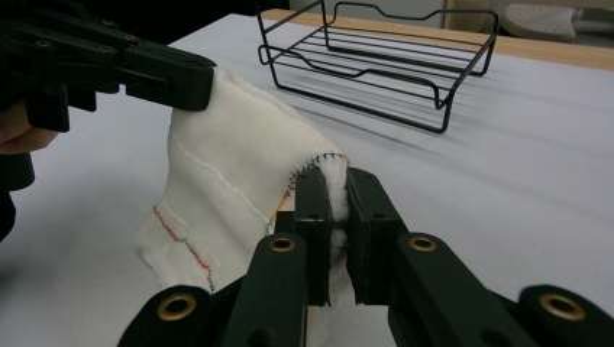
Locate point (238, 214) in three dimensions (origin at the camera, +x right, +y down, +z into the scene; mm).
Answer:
(-31, 19, 142)

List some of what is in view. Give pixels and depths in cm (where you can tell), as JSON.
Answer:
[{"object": "cloth", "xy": [233, 174], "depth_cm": 14.6}, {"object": "basket", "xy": [377, 65]}]

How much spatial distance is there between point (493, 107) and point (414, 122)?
7.5 centimetres

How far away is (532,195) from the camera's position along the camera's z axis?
0.696 feet

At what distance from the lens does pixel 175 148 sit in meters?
0.173

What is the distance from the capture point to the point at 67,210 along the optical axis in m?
0.271

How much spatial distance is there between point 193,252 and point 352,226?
0.401 ft

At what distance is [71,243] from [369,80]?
0.319m

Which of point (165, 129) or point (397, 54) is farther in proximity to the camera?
point (397, 54)

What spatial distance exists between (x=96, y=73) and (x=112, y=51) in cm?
1.2

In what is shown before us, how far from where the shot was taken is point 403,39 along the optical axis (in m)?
0.408

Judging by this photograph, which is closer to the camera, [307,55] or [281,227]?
[281,227]

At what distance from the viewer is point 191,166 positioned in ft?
0.547

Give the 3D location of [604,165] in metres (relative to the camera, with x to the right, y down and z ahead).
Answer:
(0.211, -0.005, 0.221)

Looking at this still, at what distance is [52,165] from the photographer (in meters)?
0.326

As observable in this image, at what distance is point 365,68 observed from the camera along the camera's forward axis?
14.69 inches

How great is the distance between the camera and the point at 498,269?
0.179 meters

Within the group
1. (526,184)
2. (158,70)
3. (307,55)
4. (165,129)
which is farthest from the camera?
(307,55)
